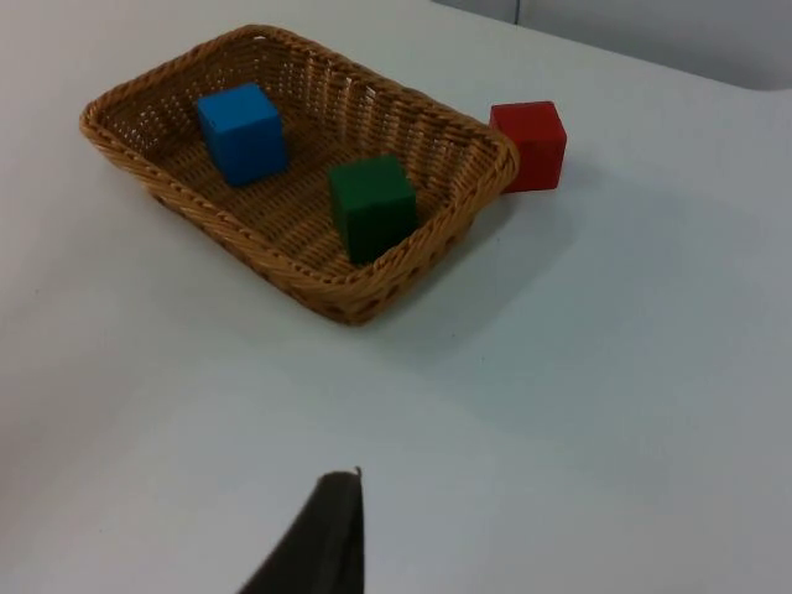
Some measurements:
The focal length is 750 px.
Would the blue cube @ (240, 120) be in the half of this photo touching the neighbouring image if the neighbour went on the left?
yes
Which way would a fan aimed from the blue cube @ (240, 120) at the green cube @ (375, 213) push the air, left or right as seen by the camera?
right
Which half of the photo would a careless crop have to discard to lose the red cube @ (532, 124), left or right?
right
